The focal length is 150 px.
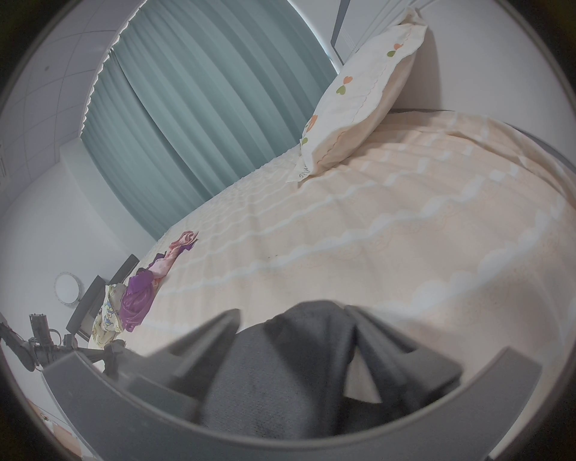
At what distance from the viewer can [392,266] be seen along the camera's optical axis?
9.6cm

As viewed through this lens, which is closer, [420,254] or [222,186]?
[420,254]

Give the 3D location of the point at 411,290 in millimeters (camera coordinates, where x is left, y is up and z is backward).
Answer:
(-78, -37, -78)

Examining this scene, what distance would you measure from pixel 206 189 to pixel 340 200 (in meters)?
1.610

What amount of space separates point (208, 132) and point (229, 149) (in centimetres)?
25.0

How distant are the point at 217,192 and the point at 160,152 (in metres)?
0.767

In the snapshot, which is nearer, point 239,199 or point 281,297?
point 281,297

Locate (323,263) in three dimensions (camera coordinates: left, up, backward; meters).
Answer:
(-0.031, -0.029, -0.132)

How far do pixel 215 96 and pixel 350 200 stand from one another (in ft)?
4.674

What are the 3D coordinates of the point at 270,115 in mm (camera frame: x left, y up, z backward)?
(133, 883, -1024)

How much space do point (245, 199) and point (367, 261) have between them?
0.417 metres

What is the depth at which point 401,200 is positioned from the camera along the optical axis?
137 mm

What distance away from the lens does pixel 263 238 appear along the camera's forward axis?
0.218 metres

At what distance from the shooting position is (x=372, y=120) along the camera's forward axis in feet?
0.718

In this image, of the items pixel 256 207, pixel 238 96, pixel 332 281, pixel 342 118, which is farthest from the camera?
pixel 238 96

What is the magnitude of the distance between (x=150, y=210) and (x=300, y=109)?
225.2cm

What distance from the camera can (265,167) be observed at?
76.3 centimetres

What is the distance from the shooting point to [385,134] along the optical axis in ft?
0.905

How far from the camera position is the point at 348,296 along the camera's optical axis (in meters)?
0.098

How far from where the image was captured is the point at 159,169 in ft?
4.363

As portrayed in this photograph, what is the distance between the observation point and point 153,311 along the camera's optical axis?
0.243 meters

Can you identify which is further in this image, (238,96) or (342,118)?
(238,96)

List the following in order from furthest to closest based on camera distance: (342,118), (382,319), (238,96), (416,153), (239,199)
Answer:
(238,96) > (239,199) > (342,118) > (416,153) > (382,319)
